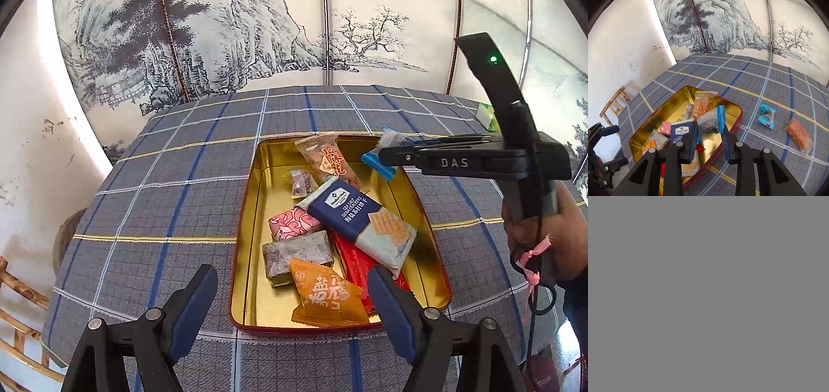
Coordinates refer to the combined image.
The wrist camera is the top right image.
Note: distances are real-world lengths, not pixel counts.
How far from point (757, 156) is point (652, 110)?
0.33 m

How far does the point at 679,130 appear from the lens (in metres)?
0.17

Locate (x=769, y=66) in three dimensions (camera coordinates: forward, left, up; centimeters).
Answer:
(33.7, -27.5, 16.4)

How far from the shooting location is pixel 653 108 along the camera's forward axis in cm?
29.6

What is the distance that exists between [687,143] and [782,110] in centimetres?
23.7

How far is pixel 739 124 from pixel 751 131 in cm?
3.1

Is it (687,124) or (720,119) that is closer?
(720,119)

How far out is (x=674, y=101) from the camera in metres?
0.24

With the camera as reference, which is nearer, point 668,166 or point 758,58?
point 668,166

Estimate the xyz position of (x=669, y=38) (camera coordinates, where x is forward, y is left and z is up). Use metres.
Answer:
(0.746, 0.421, 0.673)

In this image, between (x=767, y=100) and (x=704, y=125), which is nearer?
(x=704, y=125)

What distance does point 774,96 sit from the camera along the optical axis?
223 millimetres

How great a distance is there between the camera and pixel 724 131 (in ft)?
0.32

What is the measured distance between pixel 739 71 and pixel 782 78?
0.589ft

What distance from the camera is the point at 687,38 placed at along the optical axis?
660 mm

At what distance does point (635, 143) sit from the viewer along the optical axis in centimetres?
16.8

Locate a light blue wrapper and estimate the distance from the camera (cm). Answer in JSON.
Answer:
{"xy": [767, 117], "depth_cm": 16.6}

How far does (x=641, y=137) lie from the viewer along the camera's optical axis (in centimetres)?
18.7
